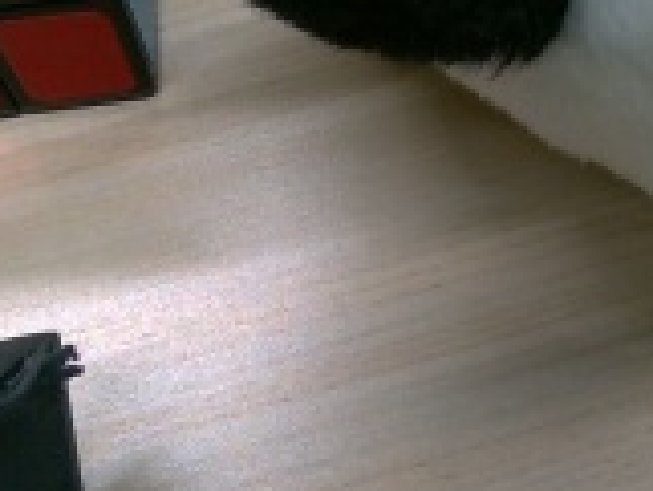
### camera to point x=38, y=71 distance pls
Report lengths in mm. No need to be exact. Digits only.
122

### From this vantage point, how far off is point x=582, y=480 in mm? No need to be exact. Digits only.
95

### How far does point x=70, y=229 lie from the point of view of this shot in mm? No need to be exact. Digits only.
120

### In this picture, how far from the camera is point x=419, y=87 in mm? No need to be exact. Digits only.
127

